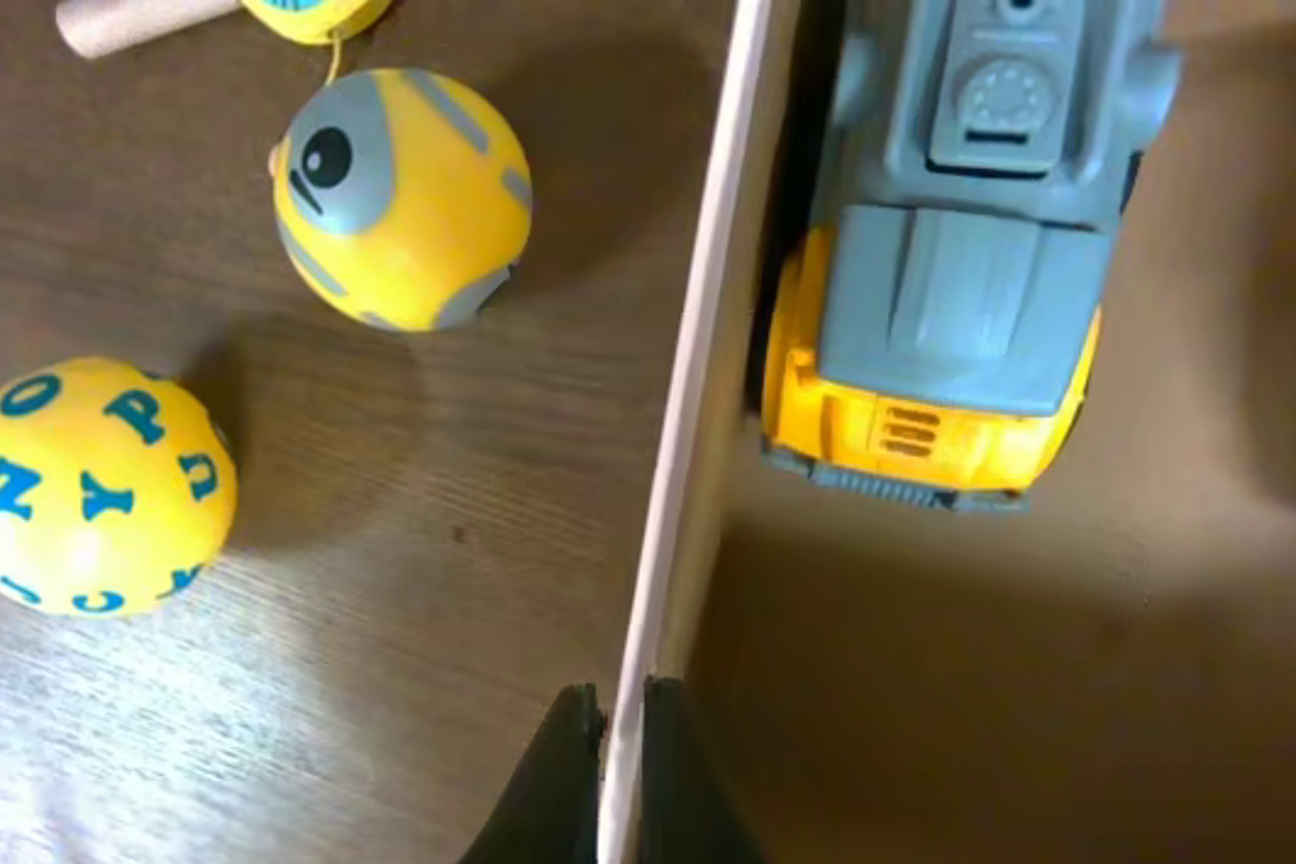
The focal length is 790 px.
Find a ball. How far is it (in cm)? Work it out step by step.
Location: (86, 464)
Edge pixels: (89, 360), (89, 613)
Span in pixels = 613 − 360 = 253 px
Real span ≈ 6.2 cm
Depth = focal length × real span ÷ span in pixels = 790 × 6.2 ÷ 253 = 19.4 cm
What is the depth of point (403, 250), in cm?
16.8
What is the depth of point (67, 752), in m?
0.259
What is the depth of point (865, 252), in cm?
12.5
